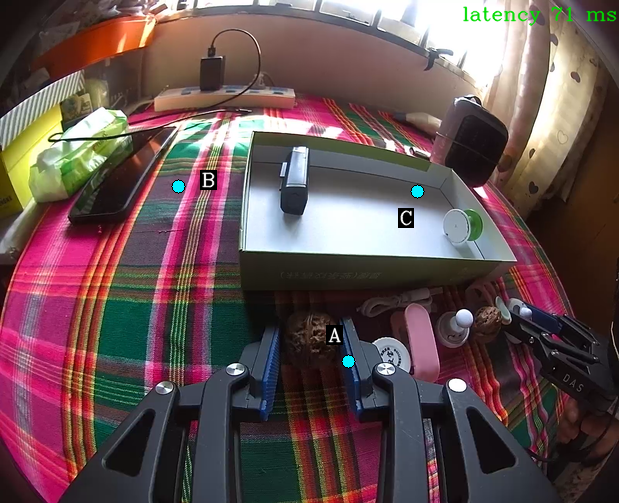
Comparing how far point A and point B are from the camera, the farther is point B.
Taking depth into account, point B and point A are 0.195m apart.
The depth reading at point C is 0.248m.
